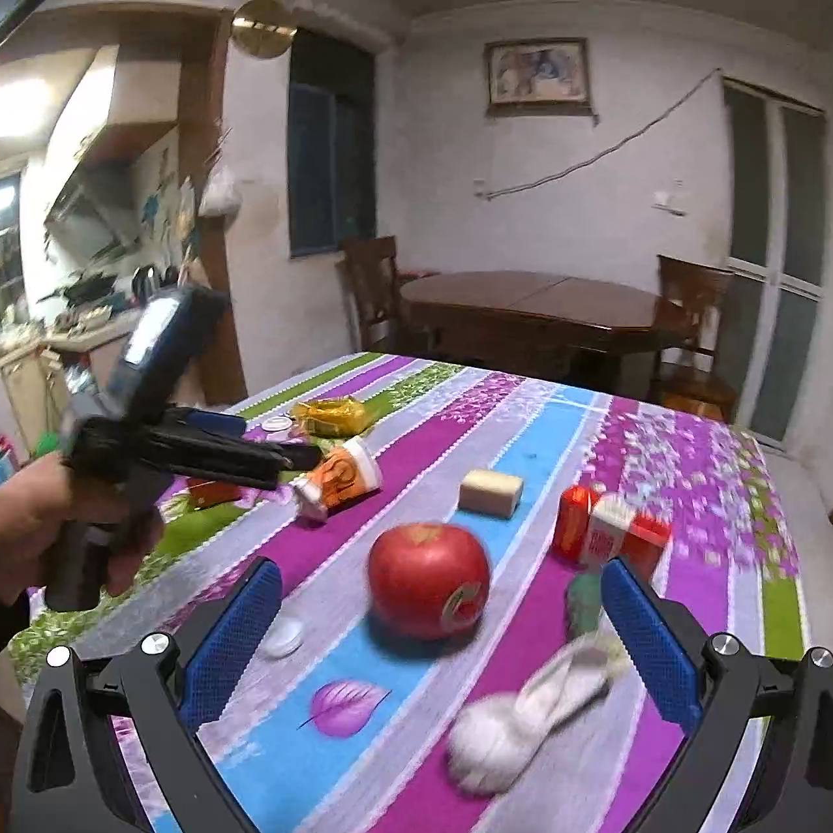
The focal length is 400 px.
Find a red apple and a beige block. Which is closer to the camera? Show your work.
Red apple: pixel (429, 578), depth ~ 20.4 cm
Beige block: pixel (490, 493), depth ~ 32.6 cm
Compare the depths: 20.4 < 32.6
Closer to the camera: red apple
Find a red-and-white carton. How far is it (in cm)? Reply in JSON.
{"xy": [612, 532], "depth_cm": 24.8}
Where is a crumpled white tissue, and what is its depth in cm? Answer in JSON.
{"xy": [520, 711], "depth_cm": 15.4}
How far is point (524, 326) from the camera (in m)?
1.020
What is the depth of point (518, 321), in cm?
102.1
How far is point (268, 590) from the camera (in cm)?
10.0
